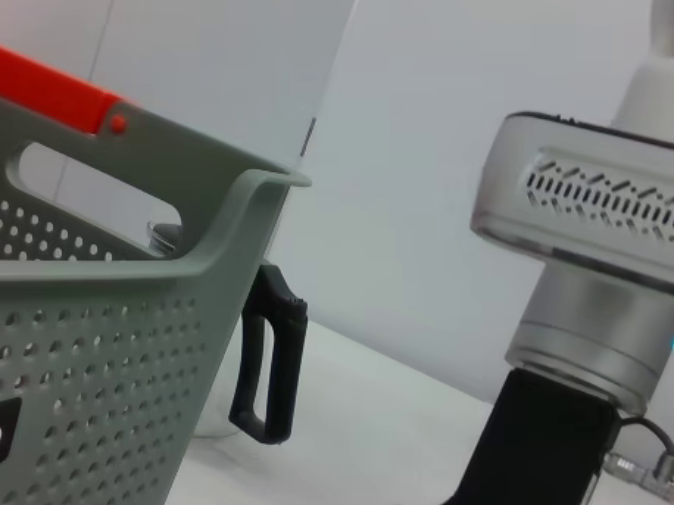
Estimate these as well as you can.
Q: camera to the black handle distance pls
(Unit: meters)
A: 0.537
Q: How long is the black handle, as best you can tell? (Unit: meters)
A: 0.104
